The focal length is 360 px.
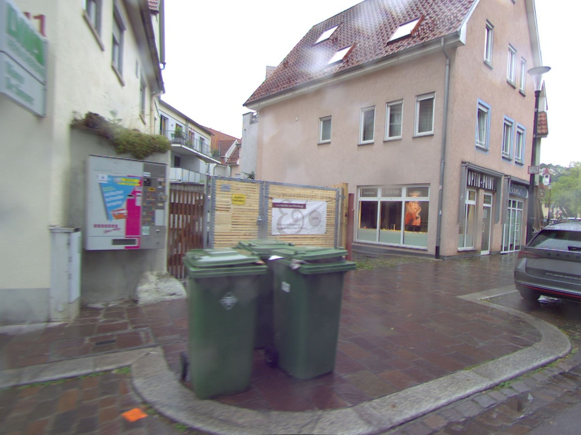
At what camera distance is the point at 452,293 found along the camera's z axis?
11.1m

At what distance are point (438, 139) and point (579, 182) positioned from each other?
996 inches

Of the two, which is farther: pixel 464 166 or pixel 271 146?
pixel 271 146

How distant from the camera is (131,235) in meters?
5.10

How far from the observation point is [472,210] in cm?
1219

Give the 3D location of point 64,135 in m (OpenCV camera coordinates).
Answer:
(-2.95, -1.03, 4.79)

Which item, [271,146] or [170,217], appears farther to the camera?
[271,146]

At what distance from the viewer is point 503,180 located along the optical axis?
1368 cm

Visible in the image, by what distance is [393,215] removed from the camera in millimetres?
16480

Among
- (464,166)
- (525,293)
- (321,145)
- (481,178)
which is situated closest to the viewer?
(525,293)

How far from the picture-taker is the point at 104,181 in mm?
4848

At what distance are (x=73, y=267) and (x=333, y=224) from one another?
558cm

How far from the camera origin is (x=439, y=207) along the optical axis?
1081 centimetres

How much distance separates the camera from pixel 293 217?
26.1 ft

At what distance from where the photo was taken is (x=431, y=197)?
11011 mm

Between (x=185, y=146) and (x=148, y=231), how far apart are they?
86.8 ft

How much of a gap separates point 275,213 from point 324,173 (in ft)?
23.8

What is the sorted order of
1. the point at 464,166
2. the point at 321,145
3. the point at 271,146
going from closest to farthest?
the point at 464,166 < the point at 321,145 < the point at 271,146

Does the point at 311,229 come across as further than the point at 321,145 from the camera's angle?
No

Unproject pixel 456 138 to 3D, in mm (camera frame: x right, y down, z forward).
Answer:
(5200, -2375, 11024)

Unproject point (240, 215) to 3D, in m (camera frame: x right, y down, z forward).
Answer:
(-1.00, -0.05, 7.27)

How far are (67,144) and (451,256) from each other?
34.2 ft

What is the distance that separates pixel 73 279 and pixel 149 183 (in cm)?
154
